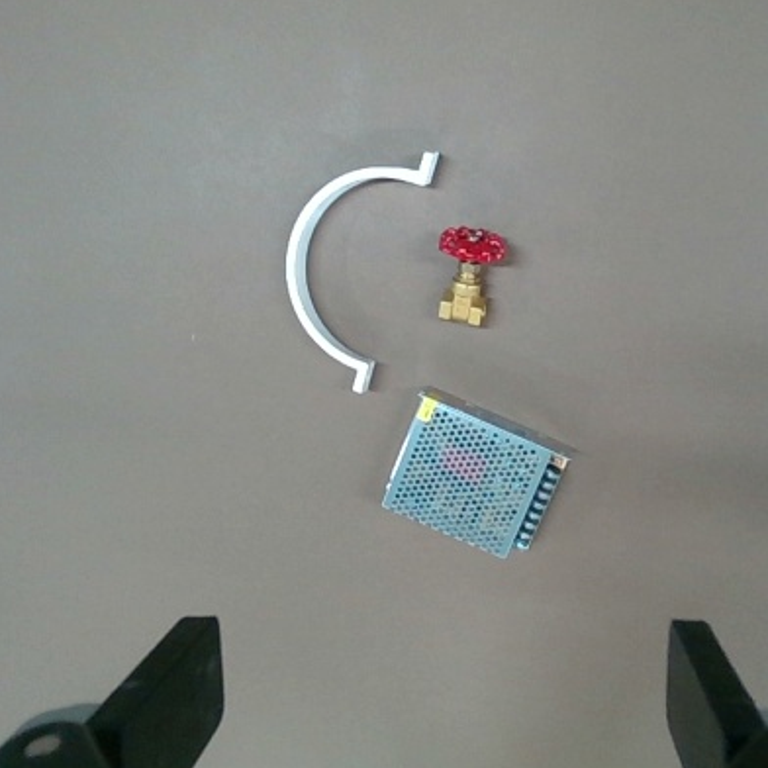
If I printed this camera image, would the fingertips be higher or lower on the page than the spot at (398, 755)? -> Higher
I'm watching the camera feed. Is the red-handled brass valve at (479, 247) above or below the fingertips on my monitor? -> Above
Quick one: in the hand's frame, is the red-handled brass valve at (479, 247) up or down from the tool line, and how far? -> Up 12.1 cm
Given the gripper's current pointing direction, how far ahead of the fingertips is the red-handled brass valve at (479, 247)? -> About 41.6 cm
